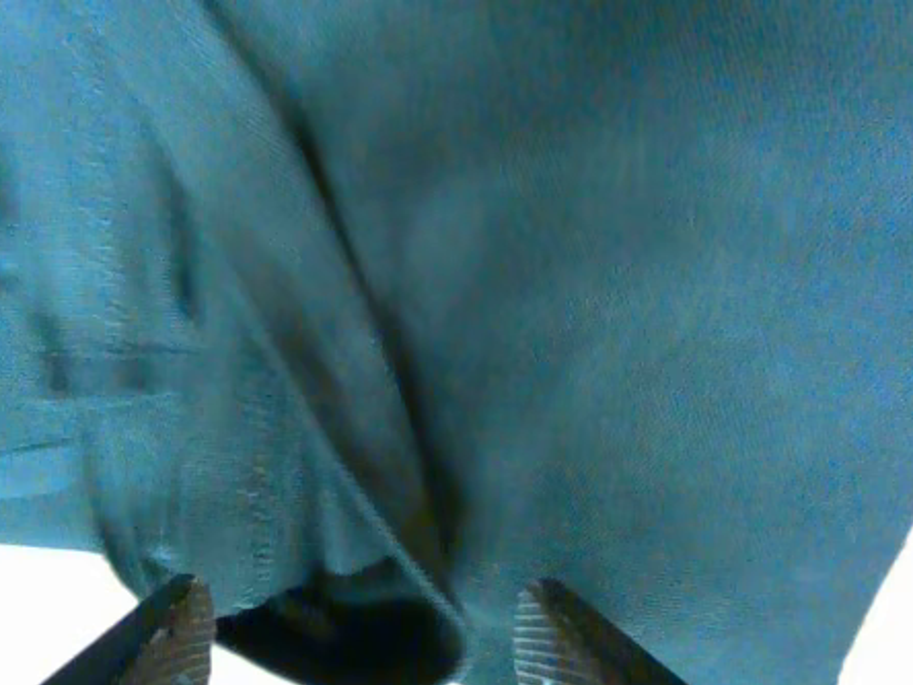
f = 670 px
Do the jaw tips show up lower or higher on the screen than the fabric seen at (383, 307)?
In the image, the jaw tips appear lower than the fabric seen at (383, 307).
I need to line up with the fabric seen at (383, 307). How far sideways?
That's 0.4cm right.
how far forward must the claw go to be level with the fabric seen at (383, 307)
The fabric seen at (383, 307) is 6.2cm ahead.
